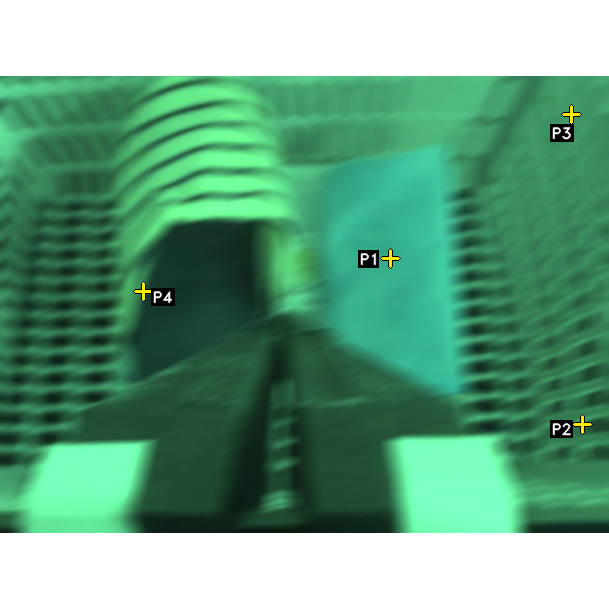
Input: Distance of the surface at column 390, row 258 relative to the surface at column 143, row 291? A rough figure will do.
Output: 15 cm
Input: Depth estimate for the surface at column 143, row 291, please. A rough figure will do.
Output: 35 cm
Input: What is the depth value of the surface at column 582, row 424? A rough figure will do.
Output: 37 cm
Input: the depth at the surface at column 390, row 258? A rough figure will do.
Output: 35 cm
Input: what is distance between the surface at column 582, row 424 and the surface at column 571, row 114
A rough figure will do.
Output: 19 cm
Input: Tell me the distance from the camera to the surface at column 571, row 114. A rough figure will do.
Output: 37 cm
